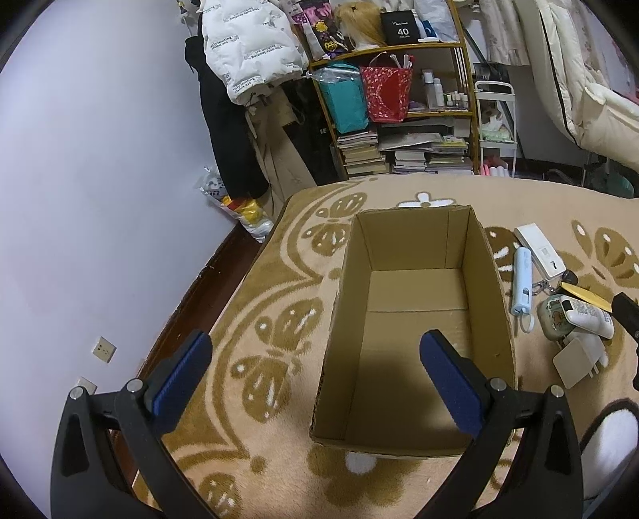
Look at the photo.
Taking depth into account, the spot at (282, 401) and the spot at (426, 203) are 0.42m apart.
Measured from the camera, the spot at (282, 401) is 0.27m away.
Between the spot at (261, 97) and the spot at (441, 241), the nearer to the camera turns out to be the spot at (441, 241).
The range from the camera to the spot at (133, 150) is 0.74m.
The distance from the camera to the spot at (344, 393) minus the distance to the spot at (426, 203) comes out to -0.22m.
